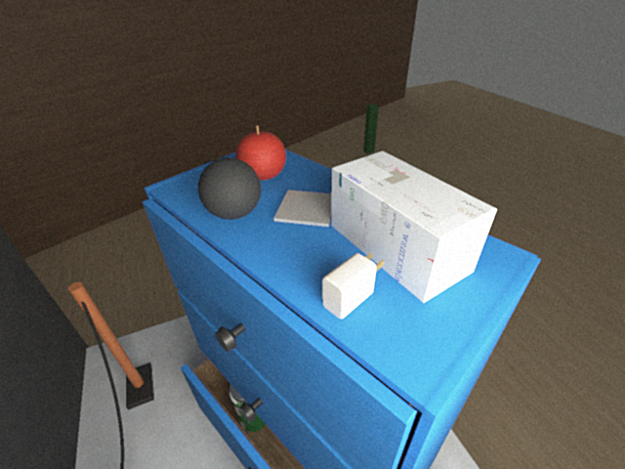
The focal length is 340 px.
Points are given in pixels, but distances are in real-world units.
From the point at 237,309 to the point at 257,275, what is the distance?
68mm

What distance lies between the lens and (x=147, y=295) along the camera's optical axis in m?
2.149

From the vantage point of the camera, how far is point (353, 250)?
34.0 centimetres

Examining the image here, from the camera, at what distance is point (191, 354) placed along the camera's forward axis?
2.730 ft

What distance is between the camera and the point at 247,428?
0.666 metres

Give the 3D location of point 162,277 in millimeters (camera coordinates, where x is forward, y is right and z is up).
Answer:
(2275, -996, -282)

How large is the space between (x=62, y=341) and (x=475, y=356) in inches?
32.71

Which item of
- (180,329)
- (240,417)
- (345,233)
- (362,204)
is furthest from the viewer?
(180,329)

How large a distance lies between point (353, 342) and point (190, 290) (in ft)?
0.967

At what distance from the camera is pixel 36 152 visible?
2242 millimetres

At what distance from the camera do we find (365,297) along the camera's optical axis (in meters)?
0.286

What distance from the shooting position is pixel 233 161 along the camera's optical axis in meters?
0.353

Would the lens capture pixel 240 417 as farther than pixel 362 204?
Yes

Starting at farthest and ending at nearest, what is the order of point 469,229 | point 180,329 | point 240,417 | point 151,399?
point 180,329
point 151,399
point 240,417
point 469,229

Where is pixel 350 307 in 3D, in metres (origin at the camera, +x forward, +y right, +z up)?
(0.272, 0.030, -0.058)

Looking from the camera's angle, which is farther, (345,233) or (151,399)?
(151,399)

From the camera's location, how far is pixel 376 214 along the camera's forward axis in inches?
11.67

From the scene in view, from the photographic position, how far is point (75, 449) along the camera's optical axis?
66.6 centimetres

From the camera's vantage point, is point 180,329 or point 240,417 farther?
point 180,329

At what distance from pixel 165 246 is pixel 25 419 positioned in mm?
389

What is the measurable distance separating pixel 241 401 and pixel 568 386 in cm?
175.4

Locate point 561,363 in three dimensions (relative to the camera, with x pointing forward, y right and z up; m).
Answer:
(1.727, 1.253, -0.652)

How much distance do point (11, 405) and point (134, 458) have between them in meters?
0.246
